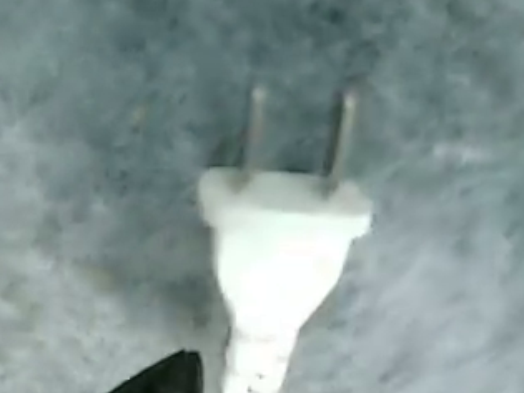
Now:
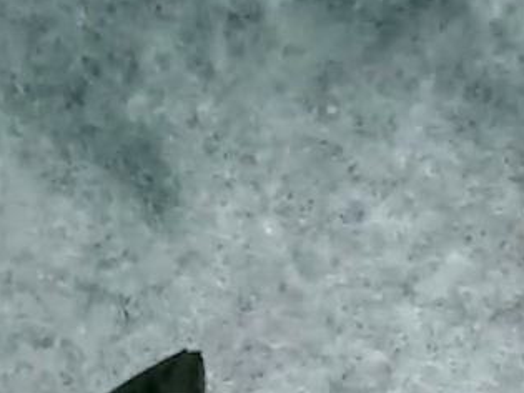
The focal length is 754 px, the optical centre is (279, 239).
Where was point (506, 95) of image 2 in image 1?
[184, 14]
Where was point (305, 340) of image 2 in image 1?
out of view
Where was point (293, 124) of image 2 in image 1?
out of view
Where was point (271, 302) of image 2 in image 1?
out of view
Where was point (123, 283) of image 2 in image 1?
out of view
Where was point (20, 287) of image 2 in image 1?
out of view
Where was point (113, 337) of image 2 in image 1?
out of view
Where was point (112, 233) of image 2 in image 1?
out of view
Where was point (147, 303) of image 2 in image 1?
out of view
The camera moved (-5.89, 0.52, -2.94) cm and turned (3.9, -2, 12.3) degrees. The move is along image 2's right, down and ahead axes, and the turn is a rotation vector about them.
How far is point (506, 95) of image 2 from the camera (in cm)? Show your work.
Same point in image 1: (184, 14)
Lens distortion: small
Corrected for the turn = (184, 14) rotated by (-3.9, 2, -12.3) degrees = (173, 91)
Disparity in x = 173 - 506 = -333 px
Pixels from centre = 173 - 279 = -106 px
Depth = (focal length * move right - pixels from centre * move ahead) / disparity = (754 * (-5.89) - (-106) * (-2.94)) / (-333) = (-4441.06 - 311.64) / (-333) = -4752.7 / (-333) = 14.3 cm
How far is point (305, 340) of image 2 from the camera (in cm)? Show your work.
Same point in image 1: out of view, so can't triangulate
Estimated depth ≈ 15.8 cm
